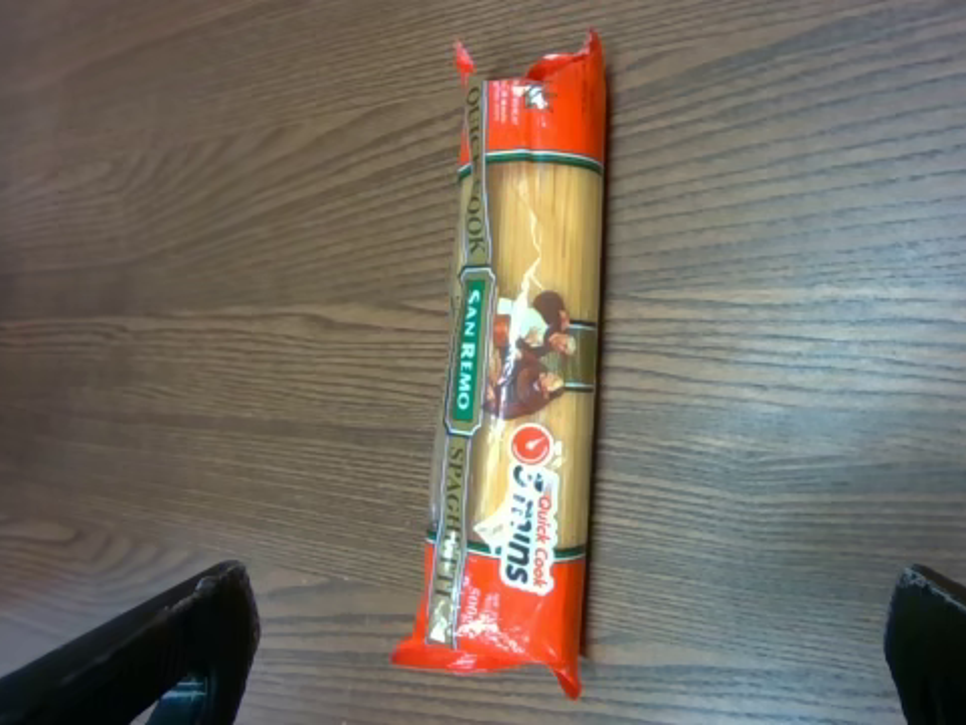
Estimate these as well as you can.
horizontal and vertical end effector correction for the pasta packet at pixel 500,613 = left: 1.2 inches; down: 6.1 inches
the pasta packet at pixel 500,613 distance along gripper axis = 5.8 inches
